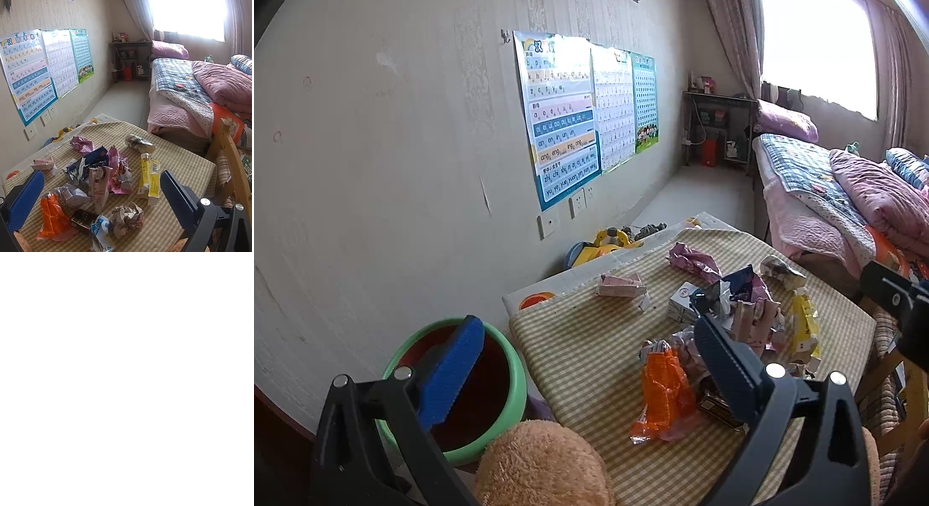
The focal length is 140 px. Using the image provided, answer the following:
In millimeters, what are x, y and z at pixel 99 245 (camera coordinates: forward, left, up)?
(195, 39, -225)

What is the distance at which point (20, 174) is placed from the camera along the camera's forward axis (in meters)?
0.370

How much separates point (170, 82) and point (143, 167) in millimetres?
723

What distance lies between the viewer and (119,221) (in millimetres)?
222

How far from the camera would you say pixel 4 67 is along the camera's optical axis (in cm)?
50.6

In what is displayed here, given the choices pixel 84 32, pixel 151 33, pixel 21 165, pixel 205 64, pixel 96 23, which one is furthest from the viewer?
pixel 151 33

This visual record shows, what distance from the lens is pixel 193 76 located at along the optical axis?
109.9 centimetres

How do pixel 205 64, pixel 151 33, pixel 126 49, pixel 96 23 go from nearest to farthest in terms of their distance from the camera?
pixel 205 64
pixel 96 23
pixel 151 33
pixel 126 49

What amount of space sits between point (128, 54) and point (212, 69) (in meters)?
1.898

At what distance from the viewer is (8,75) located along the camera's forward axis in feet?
1.808

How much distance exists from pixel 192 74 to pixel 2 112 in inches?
56.72

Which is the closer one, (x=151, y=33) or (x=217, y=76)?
(x=217, y=76)

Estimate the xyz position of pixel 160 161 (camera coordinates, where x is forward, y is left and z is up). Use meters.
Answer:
(0.425, -0.109, -0.107)

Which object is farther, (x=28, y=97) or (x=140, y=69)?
(x=140, y=69)

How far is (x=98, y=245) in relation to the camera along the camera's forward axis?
0.644 ft

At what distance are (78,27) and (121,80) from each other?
1455 millimetres

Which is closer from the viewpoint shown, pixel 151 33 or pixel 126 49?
pixel 151 33

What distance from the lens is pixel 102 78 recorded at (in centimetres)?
198.4

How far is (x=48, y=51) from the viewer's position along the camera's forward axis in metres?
0.843

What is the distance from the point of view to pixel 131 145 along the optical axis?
46.1 cm

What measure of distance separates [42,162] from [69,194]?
173mm

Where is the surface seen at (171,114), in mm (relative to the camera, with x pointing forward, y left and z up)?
(558, -183, 47)

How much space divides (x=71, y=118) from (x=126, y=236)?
3.884 ft
